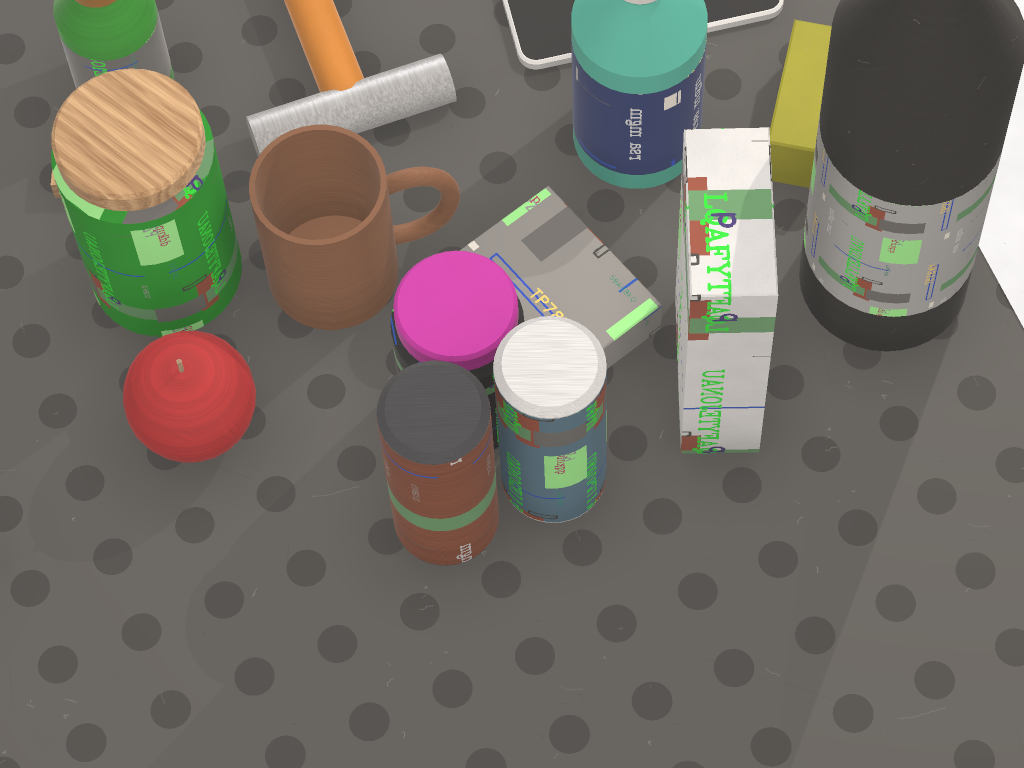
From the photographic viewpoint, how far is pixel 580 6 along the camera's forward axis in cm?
144.8

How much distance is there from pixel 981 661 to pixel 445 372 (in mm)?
306

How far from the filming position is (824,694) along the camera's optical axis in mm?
1415

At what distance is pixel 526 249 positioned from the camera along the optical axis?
1.493 meters

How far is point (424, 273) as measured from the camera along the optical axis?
1393mm

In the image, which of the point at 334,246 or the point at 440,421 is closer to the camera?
the point at 440,421

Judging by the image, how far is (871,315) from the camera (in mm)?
1461

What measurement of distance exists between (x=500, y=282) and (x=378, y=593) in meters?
0.174

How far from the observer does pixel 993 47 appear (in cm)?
127.3

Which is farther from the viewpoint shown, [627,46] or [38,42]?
[38,42]

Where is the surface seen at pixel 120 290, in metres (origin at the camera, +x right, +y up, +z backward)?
(-0.198, 0.047, -1.461)

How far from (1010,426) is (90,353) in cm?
47.6

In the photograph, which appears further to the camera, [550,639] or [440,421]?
[550,639]

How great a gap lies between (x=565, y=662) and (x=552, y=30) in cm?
36.1

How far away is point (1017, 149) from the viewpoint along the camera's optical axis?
226.2 cm

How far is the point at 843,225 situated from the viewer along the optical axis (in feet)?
4.587

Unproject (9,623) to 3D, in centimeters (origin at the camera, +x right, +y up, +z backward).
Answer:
(-25.1, -11.9, -144.3)

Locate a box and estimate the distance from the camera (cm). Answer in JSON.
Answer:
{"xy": [725, 288], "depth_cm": 131.4}

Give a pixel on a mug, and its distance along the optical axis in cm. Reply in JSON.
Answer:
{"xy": [327, 203], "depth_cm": 152.1}
